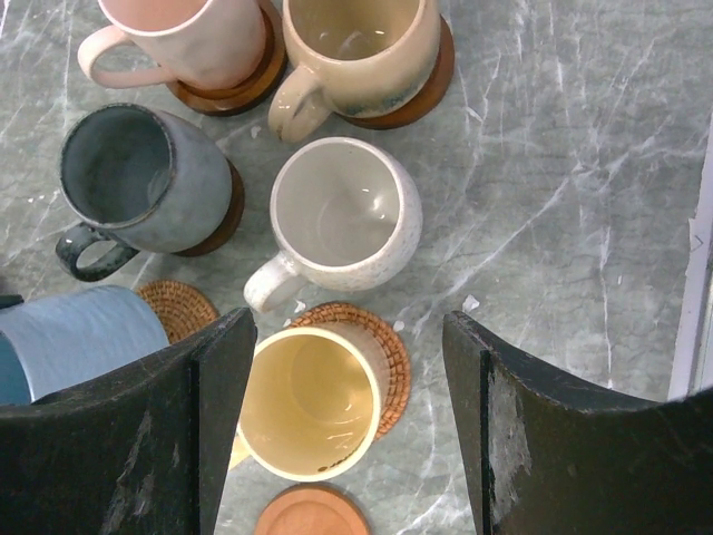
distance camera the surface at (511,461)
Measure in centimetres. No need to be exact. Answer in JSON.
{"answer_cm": 8}
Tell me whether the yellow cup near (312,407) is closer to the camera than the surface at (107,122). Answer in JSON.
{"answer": false}
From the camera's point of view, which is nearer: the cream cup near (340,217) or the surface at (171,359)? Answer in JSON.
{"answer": "surface at (171,359)"}
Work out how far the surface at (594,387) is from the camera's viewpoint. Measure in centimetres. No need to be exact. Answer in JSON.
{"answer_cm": 8}
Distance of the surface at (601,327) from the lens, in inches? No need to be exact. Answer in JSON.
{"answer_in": 12}
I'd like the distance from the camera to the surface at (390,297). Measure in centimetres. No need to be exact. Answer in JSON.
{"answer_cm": 33}
